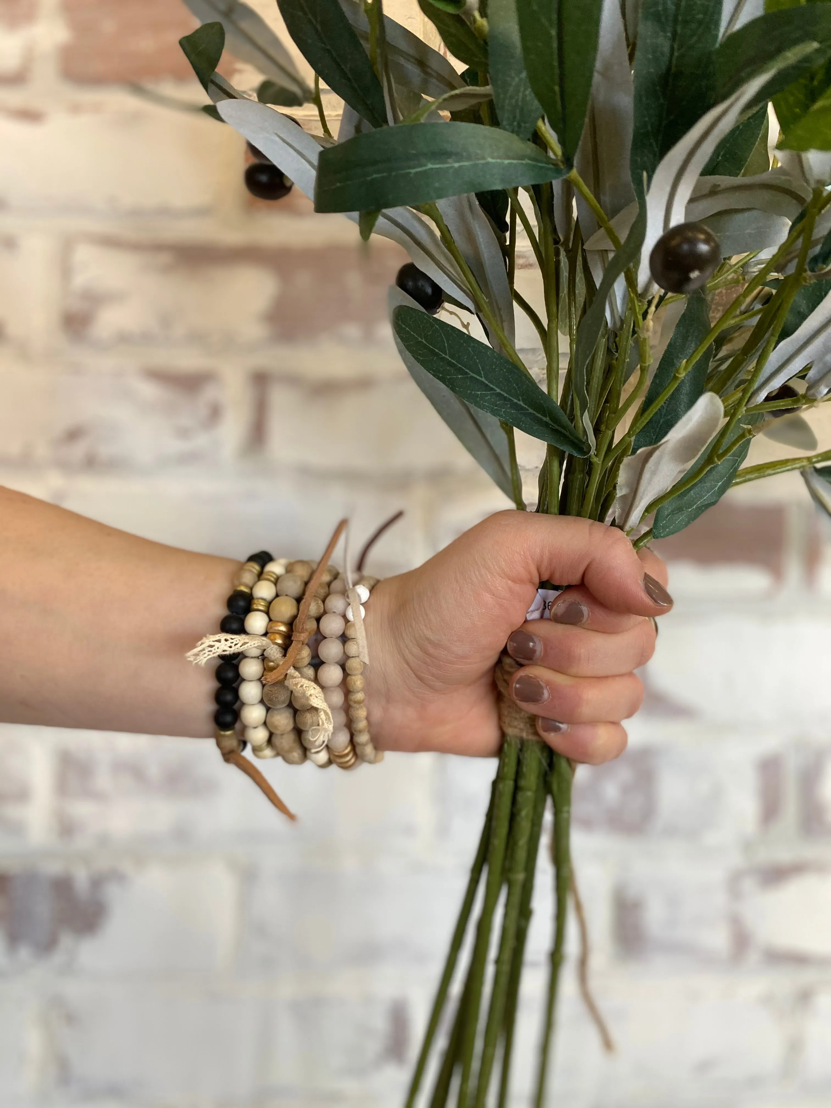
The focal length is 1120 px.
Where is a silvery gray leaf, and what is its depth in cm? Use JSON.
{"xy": [304, 175], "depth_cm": 37.3}
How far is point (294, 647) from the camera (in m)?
0.440
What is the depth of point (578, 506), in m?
0.425
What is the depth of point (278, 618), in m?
0.454
